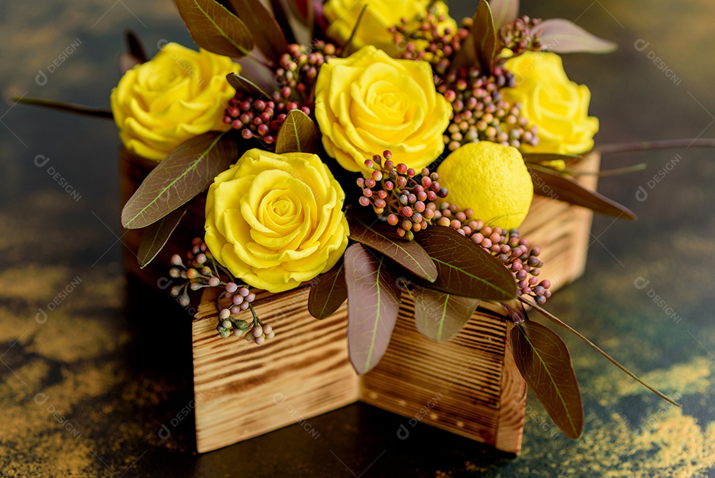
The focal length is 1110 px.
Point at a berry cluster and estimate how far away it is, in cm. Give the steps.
Position in the image: (500, 249)
Edge pixels: (429, 205), (550, 290)
Apparent span = √((550 − 429)² + (290 − 205)²) = 148 px
True span ≈ 6.9 cm
Distance = focal length × true span ÷ apparent span = 1110 × 6.9 ÷ 148 = 51.8 cm
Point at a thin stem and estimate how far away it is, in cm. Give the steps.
Position in the image: (596, 347)
Edge pixels: (520, 296), (680, 406)
Apparent span = √((680 − 520)² + (406 − 296)²) = 194 px
True span ≈ 8.8 cm
Distance = focal length × true span ÷ apparent span = 1110 × 8.8 ÷ 194 = 50.4 cm
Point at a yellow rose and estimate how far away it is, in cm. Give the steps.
Position in the image: (277, 219)
Edge pixels: (206, 210), (347, 227)
Apparent span = √((347 − 206)² + (227 − 210)²) = 142 px
True span ≈ 6.4 cm
Distance = focal length × true span ÷ apparent span = 1110 × 6.4 ÷ 142 = 50.0 cm
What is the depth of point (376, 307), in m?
0.486
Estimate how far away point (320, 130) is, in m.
0.536
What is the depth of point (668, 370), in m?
0.606
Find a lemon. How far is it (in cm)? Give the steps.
Position in the image: (488, 182)
Edge pixels: (447, 156), (528, 209)
Apparent span = √((528 − 447)² + (209 − 156)²) = 97 px
True span ≈ 4.7 cm
Distance = focal length × true span ÷ apparent span = 1110 × 4.7 ÷ 97 = 53.8 cm
